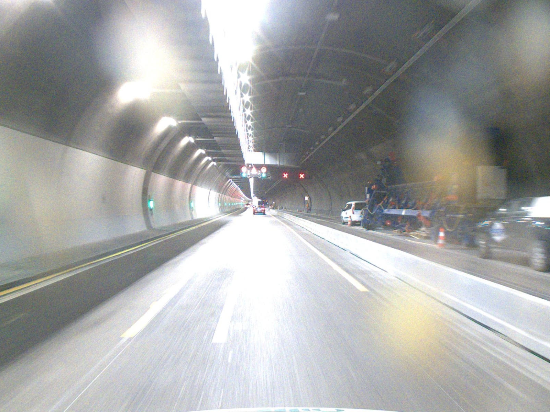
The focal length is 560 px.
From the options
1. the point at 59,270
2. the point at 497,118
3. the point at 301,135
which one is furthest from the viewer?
the point at 301,135

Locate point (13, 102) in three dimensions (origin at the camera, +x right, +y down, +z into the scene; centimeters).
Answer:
(-597, -225, 1260)

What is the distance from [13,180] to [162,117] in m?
12.0

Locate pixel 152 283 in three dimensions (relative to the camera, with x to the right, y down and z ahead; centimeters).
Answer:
(-236, 141, 1068)

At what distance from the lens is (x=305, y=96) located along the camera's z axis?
35661 millimetres

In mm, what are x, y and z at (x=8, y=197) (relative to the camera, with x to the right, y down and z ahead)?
(-6417, -188, 13329)

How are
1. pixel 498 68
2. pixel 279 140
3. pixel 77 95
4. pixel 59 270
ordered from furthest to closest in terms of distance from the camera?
pixel 279 140
pixel 498 68
pixel 77 95
pixel 59 270

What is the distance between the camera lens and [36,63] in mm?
12453

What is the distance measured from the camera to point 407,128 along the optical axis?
3171 cm

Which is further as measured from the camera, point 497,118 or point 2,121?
point 497,118

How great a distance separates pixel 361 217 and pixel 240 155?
36.0 feet

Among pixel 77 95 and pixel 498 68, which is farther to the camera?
pixel 498 68

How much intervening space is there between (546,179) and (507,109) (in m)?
2.86

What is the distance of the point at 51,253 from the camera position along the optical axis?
49.9 ft

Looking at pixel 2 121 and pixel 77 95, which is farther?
pixel 77 95

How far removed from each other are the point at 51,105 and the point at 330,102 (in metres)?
23.6

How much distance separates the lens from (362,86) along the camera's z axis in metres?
29.7

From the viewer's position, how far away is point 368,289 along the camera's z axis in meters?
10.3

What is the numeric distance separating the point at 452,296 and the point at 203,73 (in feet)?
37.4

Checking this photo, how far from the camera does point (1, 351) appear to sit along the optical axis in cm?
575

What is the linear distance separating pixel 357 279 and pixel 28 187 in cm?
887

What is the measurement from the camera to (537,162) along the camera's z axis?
2113 cm

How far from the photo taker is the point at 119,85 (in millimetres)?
17801
